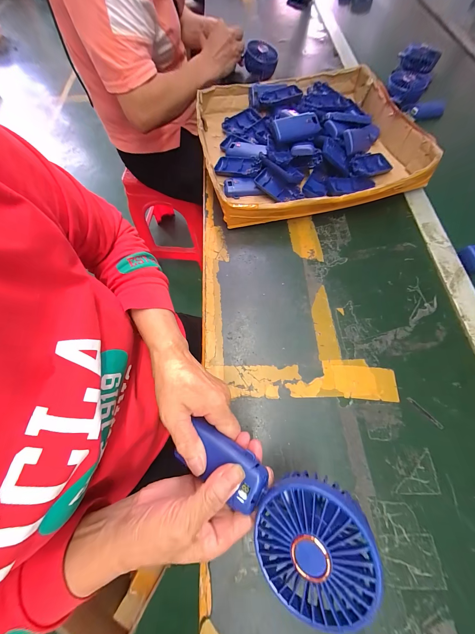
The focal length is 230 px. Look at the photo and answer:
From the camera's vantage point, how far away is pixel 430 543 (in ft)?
0.83

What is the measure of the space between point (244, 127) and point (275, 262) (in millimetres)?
331

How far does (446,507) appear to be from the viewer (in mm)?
265

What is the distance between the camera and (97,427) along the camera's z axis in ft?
0.62

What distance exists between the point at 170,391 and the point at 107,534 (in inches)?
4.89

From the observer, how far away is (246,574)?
24.6cm

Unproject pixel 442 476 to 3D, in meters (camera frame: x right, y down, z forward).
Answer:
(0.248, 0.193, 0.276)

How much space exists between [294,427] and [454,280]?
350 mm

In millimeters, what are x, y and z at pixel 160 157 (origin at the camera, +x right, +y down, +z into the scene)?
(-226, -468, 672)

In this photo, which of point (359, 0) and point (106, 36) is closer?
point (106, 36)

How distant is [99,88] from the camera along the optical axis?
558 mm

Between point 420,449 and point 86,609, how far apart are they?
88.2cm

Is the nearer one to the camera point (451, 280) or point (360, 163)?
point (451, 280)

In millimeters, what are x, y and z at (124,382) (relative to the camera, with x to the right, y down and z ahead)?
(-132, 77, 268)

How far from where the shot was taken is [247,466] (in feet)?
0.67

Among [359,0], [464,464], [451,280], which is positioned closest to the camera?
[464,464]

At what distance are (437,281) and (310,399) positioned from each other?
0.960 feet

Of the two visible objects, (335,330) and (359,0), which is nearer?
(335,330)

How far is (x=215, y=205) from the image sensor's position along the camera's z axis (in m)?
0.43

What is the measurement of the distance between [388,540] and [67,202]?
0.49 m

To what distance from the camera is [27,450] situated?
164mm

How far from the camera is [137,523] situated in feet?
0.61

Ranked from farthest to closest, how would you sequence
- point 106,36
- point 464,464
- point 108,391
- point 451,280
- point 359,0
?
point 359,0, point 106,36, point 451,280, point 464,464, point 108,391
